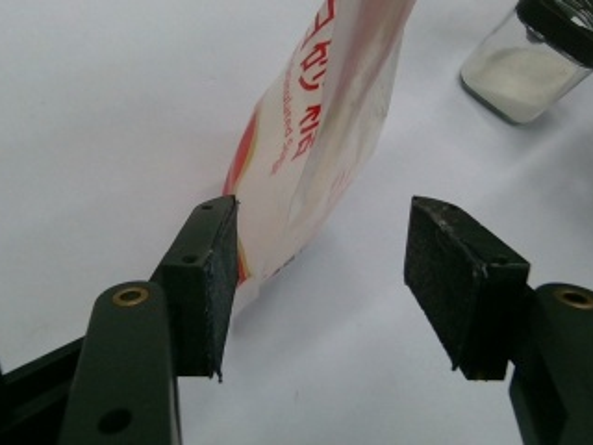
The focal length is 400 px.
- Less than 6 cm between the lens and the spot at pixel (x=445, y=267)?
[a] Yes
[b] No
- [b]
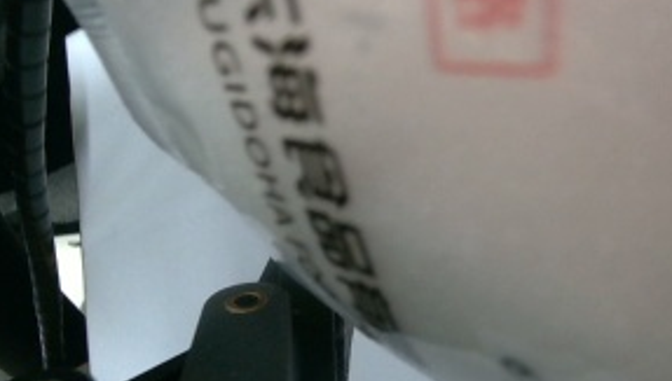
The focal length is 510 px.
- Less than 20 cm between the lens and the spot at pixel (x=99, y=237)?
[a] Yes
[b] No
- [b]
